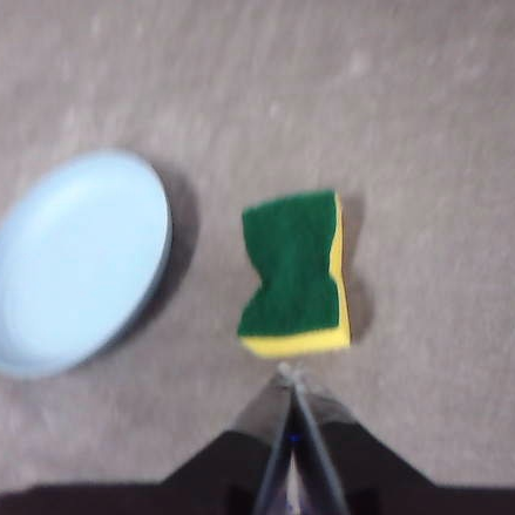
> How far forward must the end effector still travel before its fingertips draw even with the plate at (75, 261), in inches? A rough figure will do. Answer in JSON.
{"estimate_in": 12}
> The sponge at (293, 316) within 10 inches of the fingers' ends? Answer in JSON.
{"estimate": true}
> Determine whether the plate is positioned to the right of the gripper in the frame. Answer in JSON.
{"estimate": false}
